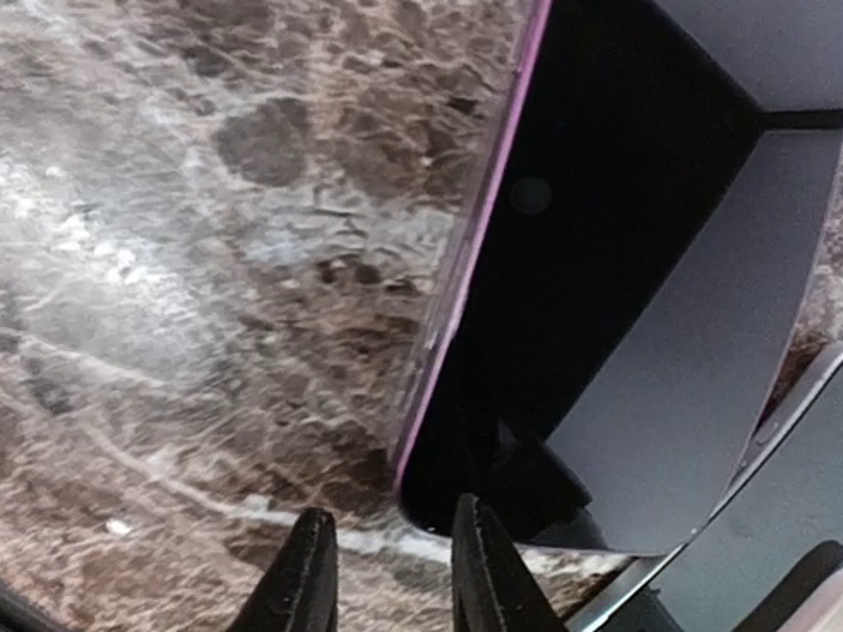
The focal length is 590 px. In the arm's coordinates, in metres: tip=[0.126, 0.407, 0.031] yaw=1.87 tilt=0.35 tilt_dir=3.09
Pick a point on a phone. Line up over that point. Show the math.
Phone: pixel (633, 216)
Going straight down, the gripper lands at: (392, 515)
Gap right in the image ≈ 0.041 m
Gap up in the image ≈ 0.054 m
Image right, in the arm's axes = (cos(yaw), sin(yaw)) = (cos(1.87), sin(1.87)) = (-0.295, 0.956)
Image up, in the arm's axes = (-sin(yaw), cos(yaw)) = (-0.956, -0.295)
Move = gap right × image right + gap up × image up = 0.041 × (-0.295, 0.956) + 0.054 × (-0.956, -0.295) = (-0.064, 0.023) m
Target = tip + move = (0.126, 0.407) + (-0.064, 0.023) = (0.062, 0.430) m
Distance to move = √((-0.064)² + 0.023²) = 0.068 m
Lined up before the move (within 0.02 m)? 0.068 ≥ 0.02, so no
